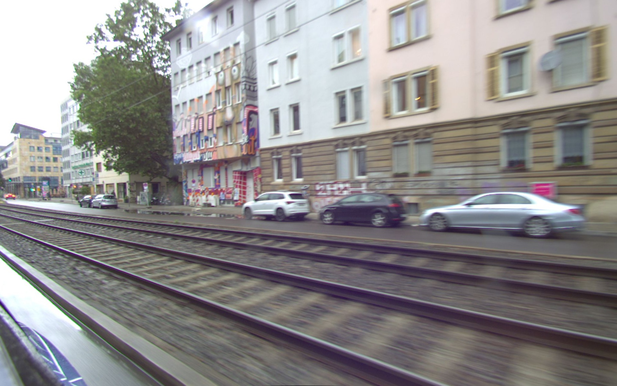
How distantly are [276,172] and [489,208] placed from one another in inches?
596

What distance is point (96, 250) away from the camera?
30.1 ft

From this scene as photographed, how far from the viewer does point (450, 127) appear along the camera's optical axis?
48.7ft

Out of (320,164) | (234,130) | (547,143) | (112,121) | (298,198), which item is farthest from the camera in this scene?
(112,121)

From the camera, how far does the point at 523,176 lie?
13280 millimetres

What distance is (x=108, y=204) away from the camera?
35870 mm

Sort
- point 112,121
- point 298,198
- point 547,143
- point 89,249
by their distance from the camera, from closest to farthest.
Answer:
point 89,249 → point 547,143 → point 298,198 → point 112,121

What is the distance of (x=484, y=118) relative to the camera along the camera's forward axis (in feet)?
46.2

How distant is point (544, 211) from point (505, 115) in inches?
220

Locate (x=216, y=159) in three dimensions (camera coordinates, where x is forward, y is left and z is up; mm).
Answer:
(29240, 8000, 2894)

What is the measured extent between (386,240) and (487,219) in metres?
4.59

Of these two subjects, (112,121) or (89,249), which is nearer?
(89,249)

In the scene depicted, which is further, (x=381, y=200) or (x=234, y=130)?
(x=234, y=130)

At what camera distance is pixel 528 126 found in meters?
13.2

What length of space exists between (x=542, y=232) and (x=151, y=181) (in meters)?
41.6

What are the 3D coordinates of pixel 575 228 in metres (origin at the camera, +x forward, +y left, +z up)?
(9.24, -7.84, -1.02)

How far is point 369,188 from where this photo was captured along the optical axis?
1778 centimetres

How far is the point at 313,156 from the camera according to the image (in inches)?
793

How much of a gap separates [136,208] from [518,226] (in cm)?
3702

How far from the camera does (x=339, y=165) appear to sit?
19.3m

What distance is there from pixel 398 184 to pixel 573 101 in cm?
755

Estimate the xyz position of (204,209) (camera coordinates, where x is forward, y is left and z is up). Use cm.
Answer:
(2960, 915, -156)

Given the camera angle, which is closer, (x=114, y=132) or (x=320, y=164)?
(x=320, y=164)
